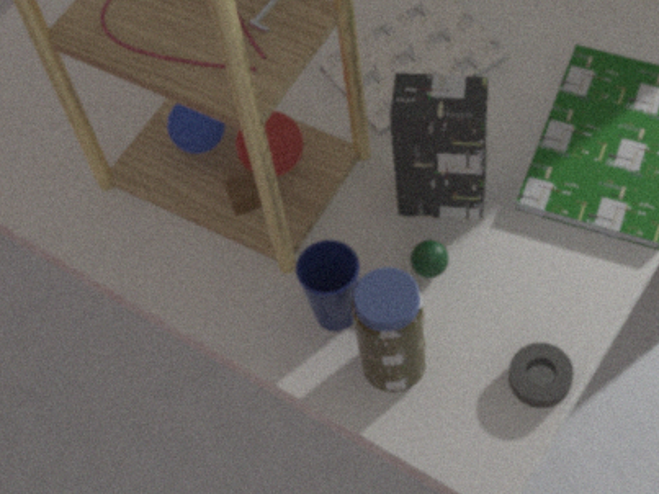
I need the actual distance from the box at (440, 144) to the block at (242, 193), not the on-screen one.
A. 63 centimetres B. 25 centimetres C. 39 centimetres D. 102 centimetres
B.
I need the actual distance from point (581, 92) to the book at (417, 48), not the on-screen one.
A. 9 centimetres B. 14 centimetres C. 21 centimetres
C.
I need the actual distance from point (363, 17) to the cup at (329, 275), not the on-screen one.
A. 16 centimetres B. 41 centimetres C. 26 centimetres
B.
I need the actual distance from point (569, 152) to point (372, 337), not the on-screen one.
A. 21 centimetres B. 38 centimetres
B.
I need the actual distance from point (556, 130) to point (270, 105), not the on-screen one.
A. 29 centimetres B. 41 centimetres
B.
please estimate depth for the book at (417, 48)
A. 324 centimetres B. 69 centimetres C. 32 centimetres D. 149 centimetres
D.
